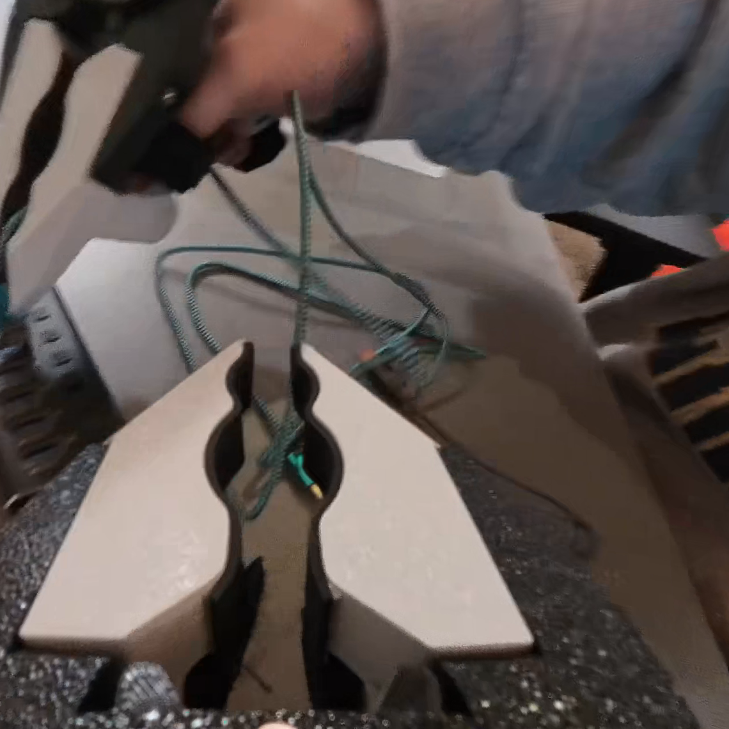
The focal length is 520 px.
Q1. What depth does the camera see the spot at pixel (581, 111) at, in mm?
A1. Close to 291 millimeters.

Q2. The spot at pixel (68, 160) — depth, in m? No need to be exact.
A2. About 0.16 meters from the camera.

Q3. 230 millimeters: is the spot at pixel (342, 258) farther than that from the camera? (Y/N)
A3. Y

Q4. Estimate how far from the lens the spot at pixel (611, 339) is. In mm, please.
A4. Maybe 447 millimeters.

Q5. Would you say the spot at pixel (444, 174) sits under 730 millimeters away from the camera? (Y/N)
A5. Y

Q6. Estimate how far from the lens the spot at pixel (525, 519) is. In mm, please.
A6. Around 86 millimeters.

